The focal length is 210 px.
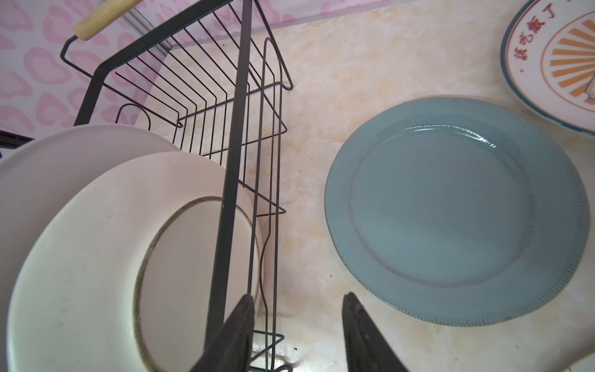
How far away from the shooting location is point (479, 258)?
7.70 inches

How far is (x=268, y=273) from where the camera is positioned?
288mm

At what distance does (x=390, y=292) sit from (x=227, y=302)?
0.520ft

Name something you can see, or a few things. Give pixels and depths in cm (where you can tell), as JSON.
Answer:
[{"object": "grey-blue plate", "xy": [451, 209], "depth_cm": 22.0}, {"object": "sunburst plate", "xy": [554, 64]}]

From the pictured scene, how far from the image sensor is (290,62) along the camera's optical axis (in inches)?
15.48

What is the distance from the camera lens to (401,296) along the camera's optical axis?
0.204m

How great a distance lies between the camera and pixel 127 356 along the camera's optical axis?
12.2 centimetres

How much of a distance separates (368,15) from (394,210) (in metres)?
0.313

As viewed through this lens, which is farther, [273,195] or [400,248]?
[273,195]

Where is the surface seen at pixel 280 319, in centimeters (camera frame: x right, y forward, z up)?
(-1.9, 26.4, -15.7)

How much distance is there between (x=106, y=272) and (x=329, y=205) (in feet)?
0.681

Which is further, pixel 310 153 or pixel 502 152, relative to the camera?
pixel 310 153

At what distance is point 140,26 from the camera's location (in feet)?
1.948

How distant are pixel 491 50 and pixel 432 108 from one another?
108 millimetres

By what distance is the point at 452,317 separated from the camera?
0.604ft

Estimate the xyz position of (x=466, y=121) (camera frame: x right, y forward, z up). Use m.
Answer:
(0.186, 0.227, 0.067)

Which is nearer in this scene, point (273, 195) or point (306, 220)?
point (306, 220)

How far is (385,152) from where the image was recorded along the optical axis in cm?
25.9
